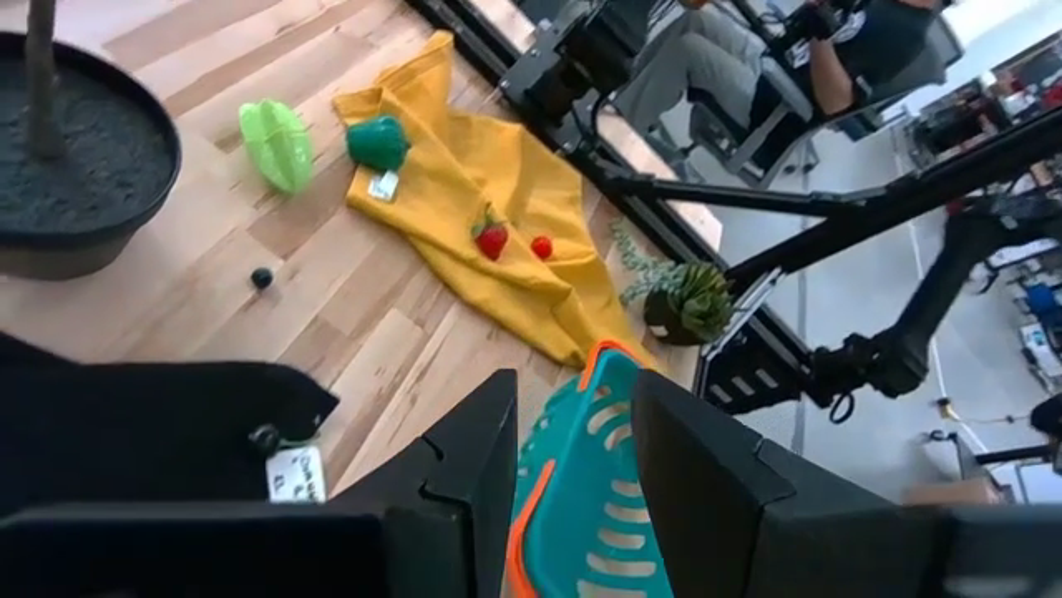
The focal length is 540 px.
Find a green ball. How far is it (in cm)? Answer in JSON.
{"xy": [377, 142], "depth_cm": 48.5}
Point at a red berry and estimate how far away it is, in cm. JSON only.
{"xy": [540, 243], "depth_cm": 59.3}
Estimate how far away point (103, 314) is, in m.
0.341
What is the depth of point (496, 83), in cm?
68.5
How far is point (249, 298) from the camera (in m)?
0.400
